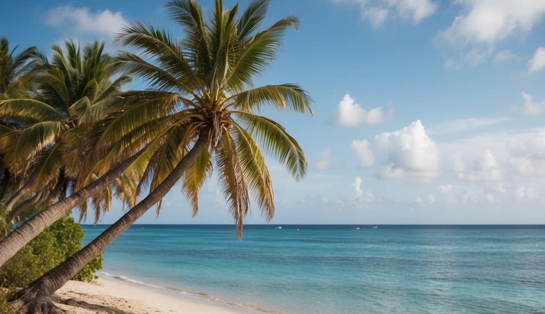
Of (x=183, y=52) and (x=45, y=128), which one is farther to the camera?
(x=45, y=128)

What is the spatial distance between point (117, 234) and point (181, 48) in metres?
4.61

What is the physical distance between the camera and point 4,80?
15.3m

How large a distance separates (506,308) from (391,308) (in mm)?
4362

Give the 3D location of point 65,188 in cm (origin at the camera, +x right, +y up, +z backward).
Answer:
(-788, -119, -1656)

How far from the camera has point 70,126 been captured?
1473 centimetres

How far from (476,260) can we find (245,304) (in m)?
26.9

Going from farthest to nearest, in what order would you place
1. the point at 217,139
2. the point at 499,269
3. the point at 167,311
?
1. the point at 499,269
2. the point at 167,311
3. the point at 217,139

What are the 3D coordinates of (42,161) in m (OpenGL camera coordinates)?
(-6.79, -0.13, -12.90)

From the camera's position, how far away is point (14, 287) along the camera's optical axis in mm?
9382

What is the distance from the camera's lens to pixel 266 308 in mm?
15441

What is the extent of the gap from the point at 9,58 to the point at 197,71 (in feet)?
31.1

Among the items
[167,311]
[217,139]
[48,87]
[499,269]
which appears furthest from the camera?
[499,269]

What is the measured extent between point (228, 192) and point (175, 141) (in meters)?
1.83

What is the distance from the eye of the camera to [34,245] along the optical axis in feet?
41.6

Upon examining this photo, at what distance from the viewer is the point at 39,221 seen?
802 centimetres

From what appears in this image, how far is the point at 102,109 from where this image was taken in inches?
448

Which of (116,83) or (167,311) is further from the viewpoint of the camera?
(116,83)

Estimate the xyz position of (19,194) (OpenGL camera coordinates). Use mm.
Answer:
(-8393, -1238, -14424)

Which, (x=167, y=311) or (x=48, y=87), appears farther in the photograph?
(x=48, y=87)

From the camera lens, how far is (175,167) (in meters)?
9.82

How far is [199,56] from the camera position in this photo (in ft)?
33.2

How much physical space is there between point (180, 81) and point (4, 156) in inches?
307
